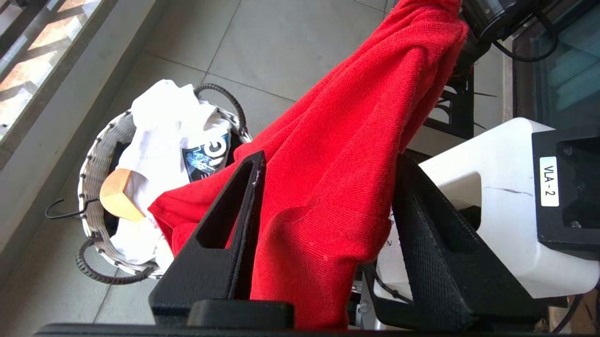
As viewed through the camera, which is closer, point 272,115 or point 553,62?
point 272,115

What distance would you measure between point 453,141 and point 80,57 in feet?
3.033

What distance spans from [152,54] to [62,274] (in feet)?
2.504

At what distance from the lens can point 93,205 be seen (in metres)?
0.599

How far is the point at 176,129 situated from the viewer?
646 mm

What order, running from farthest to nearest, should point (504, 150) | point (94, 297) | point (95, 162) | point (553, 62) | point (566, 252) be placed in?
point (553, 62) → point (94, 297) → point (95, 162) → point (504, 150) → point (566, 252)

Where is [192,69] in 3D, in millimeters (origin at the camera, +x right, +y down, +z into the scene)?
(-396, -383, 1104)

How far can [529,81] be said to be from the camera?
1312 millimetres

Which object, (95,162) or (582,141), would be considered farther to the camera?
(95,162)

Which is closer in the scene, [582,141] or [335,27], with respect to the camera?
[582,141]

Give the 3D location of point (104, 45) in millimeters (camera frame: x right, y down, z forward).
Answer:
(-578, -378, 882)

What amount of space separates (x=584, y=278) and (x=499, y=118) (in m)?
1.322

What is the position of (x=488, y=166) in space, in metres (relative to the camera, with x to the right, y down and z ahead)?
(0.177, -0.007, 0.287)

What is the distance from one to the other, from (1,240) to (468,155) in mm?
1021

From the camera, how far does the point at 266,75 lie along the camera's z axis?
3.796 feet

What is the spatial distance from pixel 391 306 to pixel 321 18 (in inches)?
48.52

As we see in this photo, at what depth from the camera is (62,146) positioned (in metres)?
0.843

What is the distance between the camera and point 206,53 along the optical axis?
1.137 meters

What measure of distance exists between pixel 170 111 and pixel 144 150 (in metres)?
0.099

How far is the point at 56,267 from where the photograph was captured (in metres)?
0.826

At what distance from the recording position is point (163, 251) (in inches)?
23.20

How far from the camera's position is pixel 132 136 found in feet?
2.280

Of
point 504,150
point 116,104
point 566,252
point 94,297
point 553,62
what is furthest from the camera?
point 553,62
